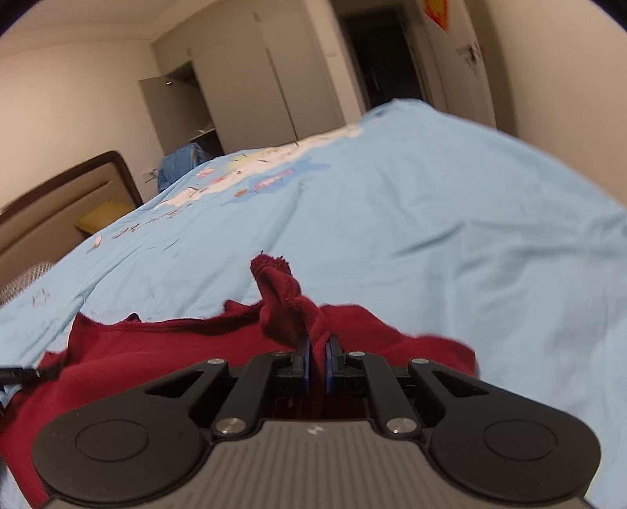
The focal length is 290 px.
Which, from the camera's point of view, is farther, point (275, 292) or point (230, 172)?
point (230, 172)

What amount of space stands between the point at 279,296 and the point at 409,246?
15.1 centimetres

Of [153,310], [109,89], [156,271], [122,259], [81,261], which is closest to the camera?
[153,310]

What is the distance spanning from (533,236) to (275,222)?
341 mm

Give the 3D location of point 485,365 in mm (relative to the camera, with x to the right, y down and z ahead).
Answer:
(93, 53, 137)

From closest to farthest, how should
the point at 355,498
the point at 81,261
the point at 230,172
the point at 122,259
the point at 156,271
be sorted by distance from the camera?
the point at 355,498, the point at 156,271, the point at 122,259, the point at 81,261, the point at 230,172

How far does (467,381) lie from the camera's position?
0.073 metres

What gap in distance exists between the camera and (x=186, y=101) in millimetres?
2746

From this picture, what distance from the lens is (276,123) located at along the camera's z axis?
8.289ft

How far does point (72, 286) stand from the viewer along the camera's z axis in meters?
0.600

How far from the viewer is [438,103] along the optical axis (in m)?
2.895

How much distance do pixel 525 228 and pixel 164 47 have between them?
3.643 m

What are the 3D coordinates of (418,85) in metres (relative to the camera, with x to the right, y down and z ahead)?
(1.377, -2.552, 3.221)

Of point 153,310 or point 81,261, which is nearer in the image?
point 153,310

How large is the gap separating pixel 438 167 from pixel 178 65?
10.691ft

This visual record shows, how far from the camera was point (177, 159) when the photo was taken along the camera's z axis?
2404 millimetres

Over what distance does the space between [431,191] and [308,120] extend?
99.10 inches

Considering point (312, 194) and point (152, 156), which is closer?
point (312, 194)

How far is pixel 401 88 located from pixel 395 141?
11.748ft

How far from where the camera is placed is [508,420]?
0.051m

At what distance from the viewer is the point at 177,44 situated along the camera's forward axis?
2.123m

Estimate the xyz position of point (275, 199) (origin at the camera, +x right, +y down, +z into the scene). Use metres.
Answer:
(-0.079, -0.134, 0.526)

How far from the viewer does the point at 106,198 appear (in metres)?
1.682
